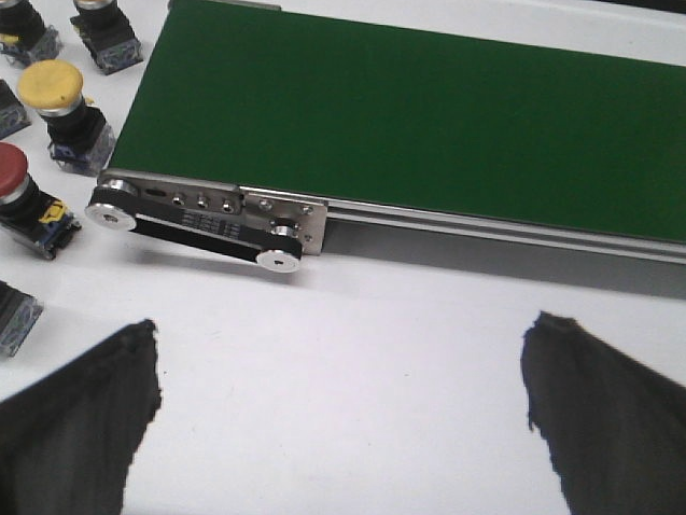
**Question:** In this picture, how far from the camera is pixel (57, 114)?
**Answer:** 326 mm.

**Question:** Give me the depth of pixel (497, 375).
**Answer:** 337 mm.

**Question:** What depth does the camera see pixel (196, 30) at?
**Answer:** 352 mm.

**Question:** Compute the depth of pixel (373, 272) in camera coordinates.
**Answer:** 362 mm.

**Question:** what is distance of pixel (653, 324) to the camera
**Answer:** 360 mm.

